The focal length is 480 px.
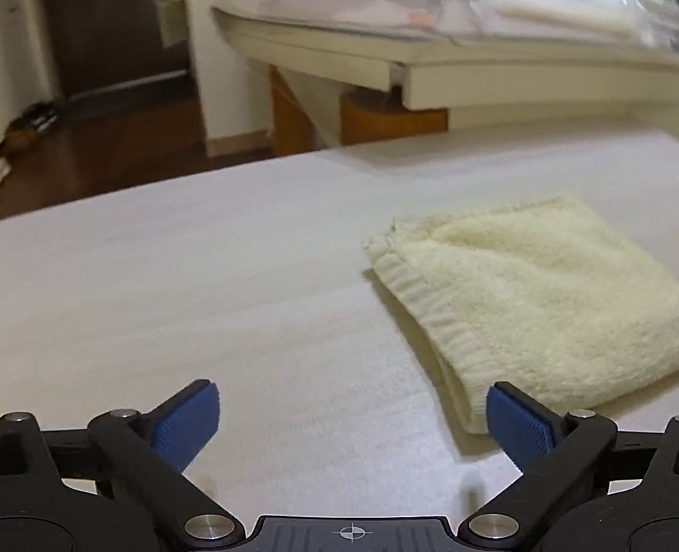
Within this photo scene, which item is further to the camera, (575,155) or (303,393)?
(575,155)

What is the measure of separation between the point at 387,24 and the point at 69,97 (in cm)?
310.2

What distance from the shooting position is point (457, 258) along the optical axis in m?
0.246

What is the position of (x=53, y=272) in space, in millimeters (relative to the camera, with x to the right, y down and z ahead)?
(-187, -2, 276)

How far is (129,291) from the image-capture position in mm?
258

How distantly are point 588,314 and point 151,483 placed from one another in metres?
0.197

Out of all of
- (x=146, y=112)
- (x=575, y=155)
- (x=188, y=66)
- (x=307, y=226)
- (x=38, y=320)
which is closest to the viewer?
(x=38, y=320)

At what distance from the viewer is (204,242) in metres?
0.293

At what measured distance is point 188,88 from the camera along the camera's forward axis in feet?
8.669

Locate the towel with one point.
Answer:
(536, 301)

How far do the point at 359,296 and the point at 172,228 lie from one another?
0.468 ft

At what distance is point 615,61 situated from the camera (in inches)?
15.22

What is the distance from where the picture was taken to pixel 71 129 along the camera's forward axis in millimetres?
2355

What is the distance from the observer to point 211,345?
0.223m

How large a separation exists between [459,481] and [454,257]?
12.0 centimetres

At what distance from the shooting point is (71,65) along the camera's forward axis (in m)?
2.619

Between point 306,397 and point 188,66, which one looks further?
point 188,66

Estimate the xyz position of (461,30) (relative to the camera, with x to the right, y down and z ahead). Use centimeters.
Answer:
(10.4, -21.2, 36.9)
